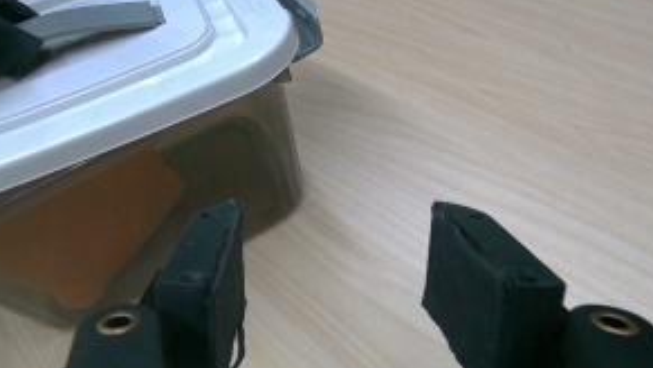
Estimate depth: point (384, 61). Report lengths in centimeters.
around 41.3 centimeters
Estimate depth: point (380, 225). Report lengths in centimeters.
around 31.2 centimeters
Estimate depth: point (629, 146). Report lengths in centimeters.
around 31.6 centimeters
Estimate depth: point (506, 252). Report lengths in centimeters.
around 8.0 centimeters
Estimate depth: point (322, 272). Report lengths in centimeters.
around 29.8 centimeters
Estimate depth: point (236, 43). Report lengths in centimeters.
around 23.3 centimeters
